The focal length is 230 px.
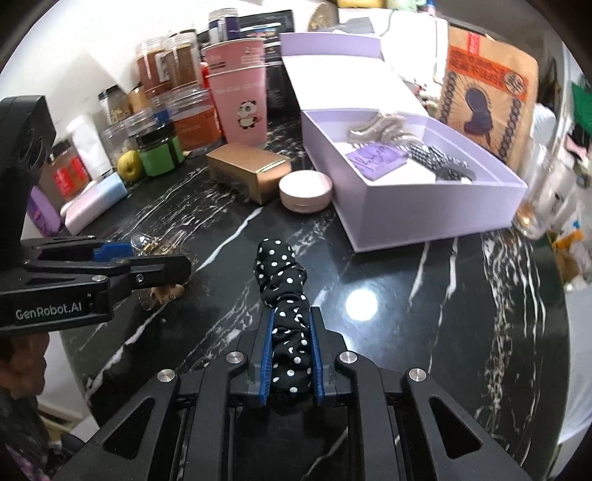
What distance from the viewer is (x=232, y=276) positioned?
16.6 centimetres

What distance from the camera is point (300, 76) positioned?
30.7 centimetres

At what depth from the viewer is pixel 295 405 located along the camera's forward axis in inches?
4.06

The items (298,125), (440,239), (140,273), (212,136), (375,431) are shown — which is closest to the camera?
(375,431)

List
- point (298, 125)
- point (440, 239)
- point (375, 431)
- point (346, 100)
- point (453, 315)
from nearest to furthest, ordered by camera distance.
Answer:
point (375, 431) < point (453, 315) < point (440, 239) < point (346, 100) < point (298, 125)

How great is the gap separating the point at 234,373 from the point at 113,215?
312 mm

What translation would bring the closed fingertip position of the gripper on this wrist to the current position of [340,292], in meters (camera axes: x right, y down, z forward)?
(0.032, -0.010, 0.021)

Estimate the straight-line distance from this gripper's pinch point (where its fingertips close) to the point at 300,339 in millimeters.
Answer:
35

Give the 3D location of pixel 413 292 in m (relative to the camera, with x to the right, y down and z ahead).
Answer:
(0.087, 0.028, 0.144)

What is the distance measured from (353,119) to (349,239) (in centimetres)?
22.4

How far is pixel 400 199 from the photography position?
140 mm

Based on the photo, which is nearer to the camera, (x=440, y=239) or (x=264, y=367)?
(x=264, y=367)

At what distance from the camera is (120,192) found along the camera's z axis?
10.48 inches

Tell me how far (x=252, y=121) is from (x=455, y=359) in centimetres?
34.4

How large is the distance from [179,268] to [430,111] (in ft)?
1.948

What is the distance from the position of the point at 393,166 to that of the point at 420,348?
215 millimetres

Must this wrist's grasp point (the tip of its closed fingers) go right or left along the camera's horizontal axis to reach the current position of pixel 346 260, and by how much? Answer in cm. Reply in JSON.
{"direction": "right", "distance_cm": 4.1}

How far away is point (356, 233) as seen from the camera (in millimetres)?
165

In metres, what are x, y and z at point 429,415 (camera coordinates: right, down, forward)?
(0.039, 0.046, 0.043)

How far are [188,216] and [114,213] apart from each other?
151 mm

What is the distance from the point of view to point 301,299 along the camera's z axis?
114mm

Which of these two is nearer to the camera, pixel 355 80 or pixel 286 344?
pixel 286 344

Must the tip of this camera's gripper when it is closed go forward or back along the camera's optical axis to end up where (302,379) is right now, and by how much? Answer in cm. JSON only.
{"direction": "back", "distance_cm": 4.0}

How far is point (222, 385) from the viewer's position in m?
0.063

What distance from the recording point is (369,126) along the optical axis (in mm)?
286

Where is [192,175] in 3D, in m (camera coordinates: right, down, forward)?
(-0.141, -0.111, 0.292)

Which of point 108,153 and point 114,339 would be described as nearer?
point 114,339
